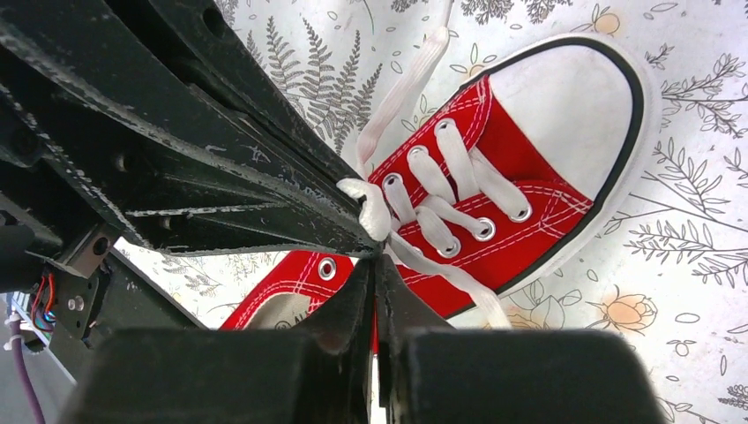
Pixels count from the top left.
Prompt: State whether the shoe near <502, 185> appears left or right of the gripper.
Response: Right

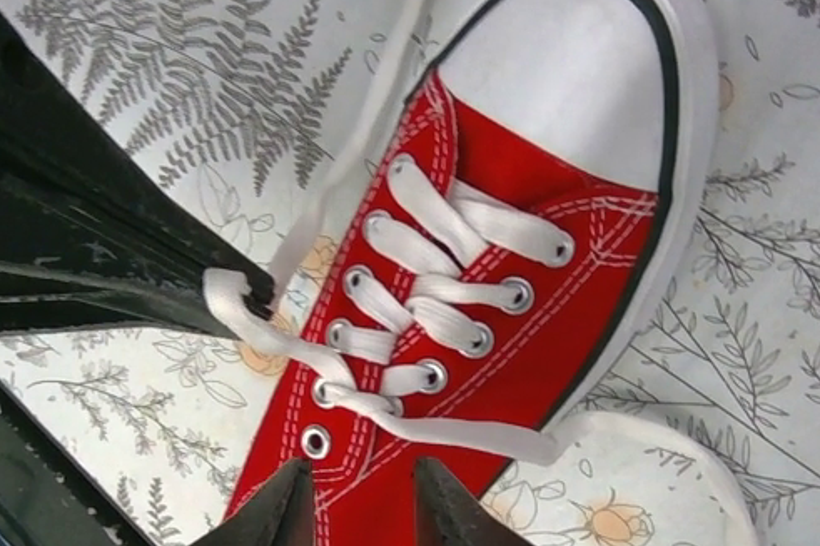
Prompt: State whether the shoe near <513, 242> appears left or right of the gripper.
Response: Right

